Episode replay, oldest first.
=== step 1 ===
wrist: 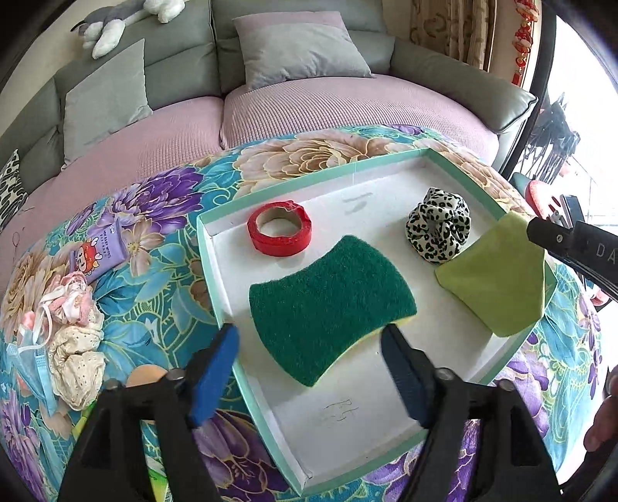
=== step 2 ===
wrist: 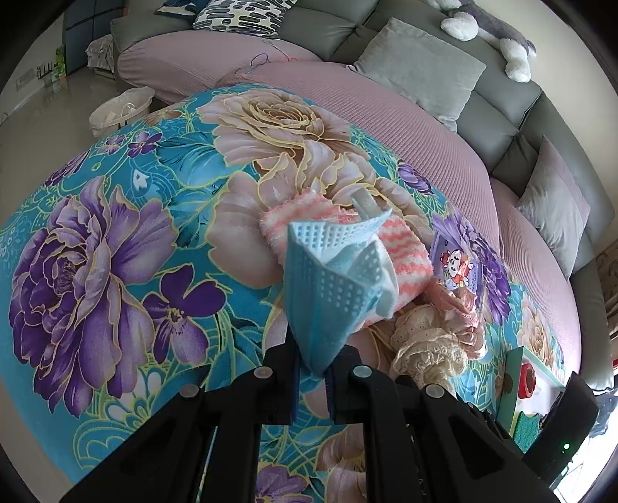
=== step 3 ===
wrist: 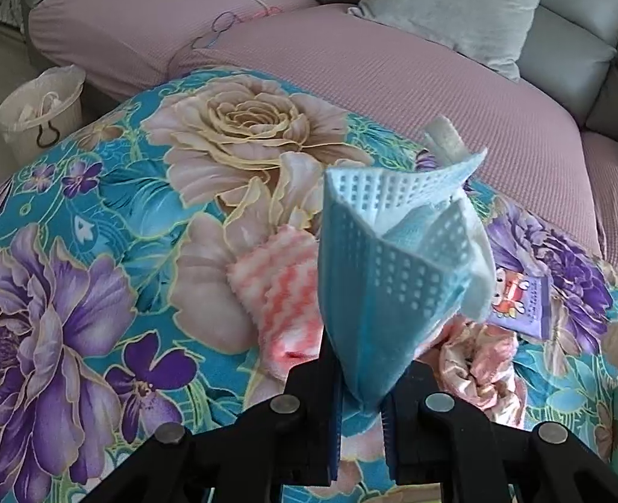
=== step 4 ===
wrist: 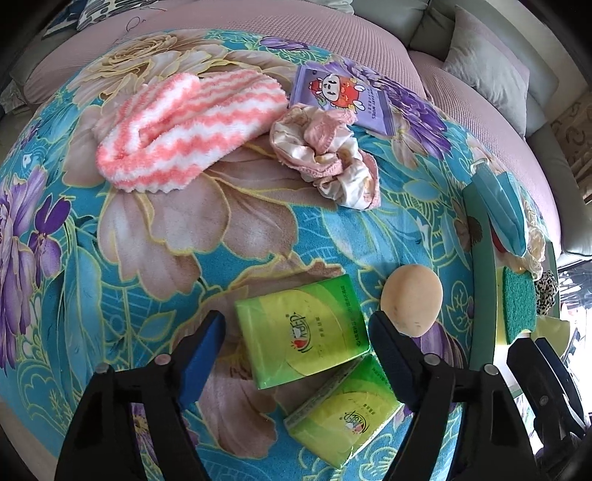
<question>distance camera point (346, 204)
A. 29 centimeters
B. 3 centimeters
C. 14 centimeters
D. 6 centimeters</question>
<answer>C. 14 centimeters</answer>
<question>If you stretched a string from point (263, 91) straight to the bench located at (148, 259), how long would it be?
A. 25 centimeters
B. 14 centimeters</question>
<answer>B. 14 centimeters</answer>
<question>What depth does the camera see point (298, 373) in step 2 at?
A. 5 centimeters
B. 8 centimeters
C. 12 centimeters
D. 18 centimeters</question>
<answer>B. 8 centimeters</answer>
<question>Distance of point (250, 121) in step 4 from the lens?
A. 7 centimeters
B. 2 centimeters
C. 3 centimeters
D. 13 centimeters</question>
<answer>D. 13 centimeters</answer>
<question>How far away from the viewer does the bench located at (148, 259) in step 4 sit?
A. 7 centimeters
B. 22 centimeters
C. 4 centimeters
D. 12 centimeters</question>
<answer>D. 12 centimeters</answer>
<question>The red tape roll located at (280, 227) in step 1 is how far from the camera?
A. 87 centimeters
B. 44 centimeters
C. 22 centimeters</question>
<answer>C. 22 centimeters</answer>
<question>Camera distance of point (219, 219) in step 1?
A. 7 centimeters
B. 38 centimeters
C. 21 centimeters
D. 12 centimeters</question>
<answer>C. 21 centimeters</answer>
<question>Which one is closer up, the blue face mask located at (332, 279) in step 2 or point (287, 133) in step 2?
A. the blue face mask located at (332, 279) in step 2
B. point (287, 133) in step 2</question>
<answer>A. the blue face mask located at (332, 279) in step 2</answer>
